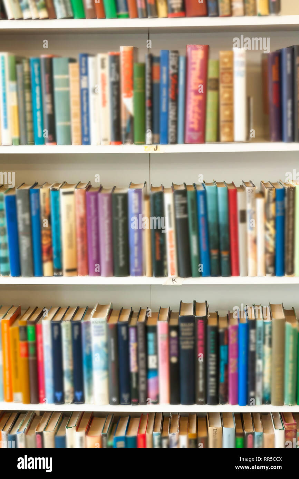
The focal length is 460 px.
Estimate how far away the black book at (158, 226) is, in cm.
133.4
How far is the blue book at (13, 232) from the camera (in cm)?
134.8
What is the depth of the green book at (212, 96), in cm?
126.2
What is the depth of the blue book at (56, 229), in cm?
134.7
